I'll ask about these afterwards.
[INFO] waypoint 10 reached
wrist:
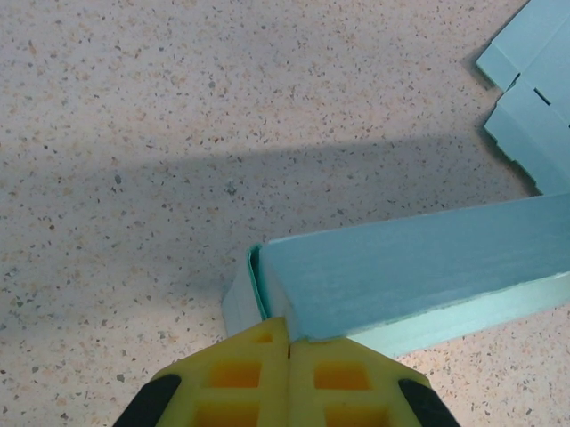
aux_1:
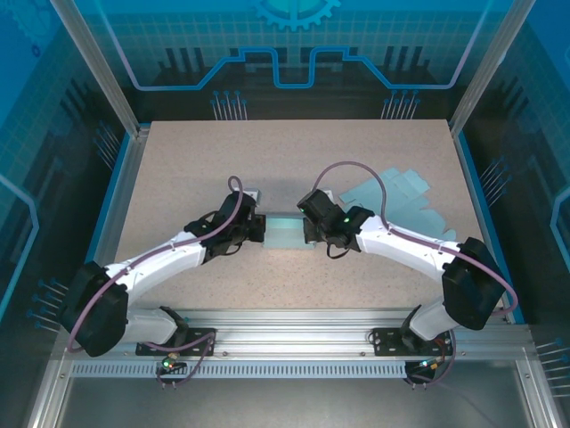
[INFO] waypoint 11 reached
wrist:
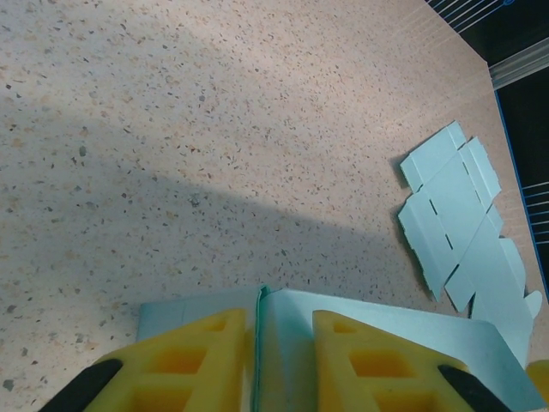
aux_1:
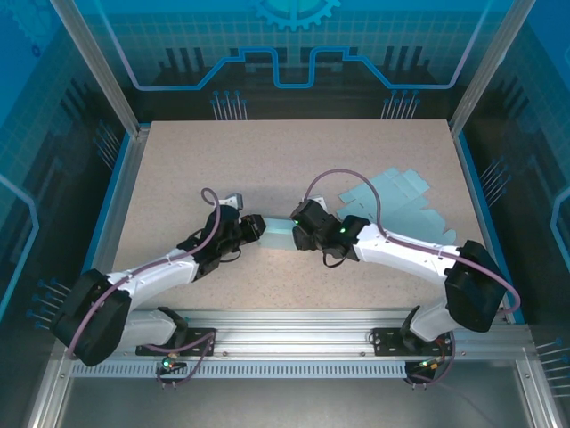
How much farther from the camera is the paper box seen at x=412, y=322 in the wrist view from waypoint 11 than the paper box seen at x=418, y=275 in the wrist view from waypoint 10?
0.9 in
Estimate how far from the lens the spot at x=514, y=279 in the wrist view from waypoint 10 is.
4.3 in
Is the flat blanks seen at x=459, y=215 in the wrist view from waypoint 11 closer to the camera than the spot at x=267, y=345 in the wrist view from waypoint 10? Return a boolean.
false
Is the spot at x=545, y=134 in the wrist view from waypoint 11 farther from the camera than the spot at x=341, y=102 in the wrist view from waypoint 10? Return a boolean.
true
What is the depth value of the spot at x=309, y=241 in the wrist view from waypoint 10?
4.4 in
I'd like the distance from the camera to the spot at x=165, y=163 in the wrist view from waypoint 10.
8.1 in
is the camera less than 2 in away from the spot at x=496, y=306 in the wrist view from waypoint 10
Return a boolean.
false
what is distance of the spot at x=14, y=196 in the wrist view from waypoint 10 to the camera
7.1 in
